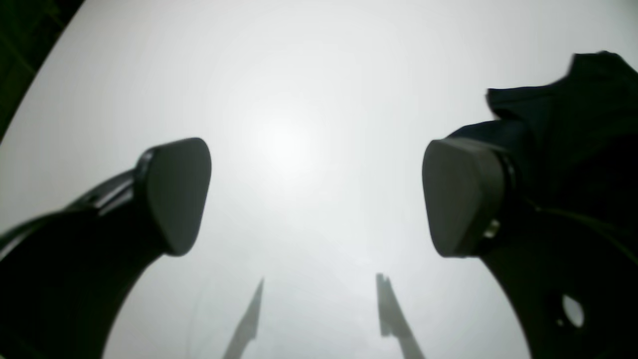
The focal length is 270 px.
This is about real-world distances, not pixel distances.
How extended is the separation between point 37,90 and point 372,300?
2.006 feet

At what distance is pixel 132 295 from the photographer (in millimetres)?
263

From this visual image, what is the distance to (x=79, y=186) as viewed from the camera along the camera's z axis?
33.6 cm

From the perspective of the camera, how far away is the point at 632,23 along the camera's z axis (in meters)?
0.338

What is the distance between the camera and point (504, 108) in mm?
295

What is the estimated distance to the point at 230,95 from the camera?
0.375 metres

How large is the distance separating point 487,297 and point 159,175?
25.3cm

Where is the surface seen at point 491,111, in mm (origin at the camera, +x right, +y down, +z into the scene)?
(188, -80, 304)

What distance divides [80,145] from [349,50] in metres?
0.396

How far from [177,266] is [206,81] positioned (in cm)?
26.8

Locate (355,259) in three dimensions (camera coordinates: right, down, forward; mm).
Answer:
(29, 70, 249)

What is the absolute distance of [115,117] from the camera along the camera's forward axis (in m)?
0.386

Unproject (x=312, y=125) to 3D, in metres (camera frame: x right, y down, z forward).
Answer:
(-0.014, -0.068, 0.329)

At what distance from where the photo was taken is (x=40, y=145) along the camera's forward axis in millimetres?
380

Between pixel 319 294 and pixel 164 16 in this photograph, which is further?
pixel 164 16

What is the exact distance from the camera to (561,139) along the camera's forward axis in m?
0.268

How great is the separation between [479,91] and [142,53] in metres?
0.523

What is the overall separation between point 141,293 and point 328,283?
184mm

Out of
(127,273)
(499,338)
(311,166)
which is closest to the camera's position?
(127,273)

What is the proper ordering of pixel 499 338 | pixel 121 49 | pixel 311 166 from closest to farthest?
pixel 499 338 → pixel 311 166 → pixel 121 49

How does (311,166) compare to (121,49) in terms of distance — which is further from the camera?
(121,49)

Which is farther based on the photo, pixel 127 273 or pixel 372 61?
pixel 372 61

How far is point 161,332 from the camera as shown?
0.244 meters
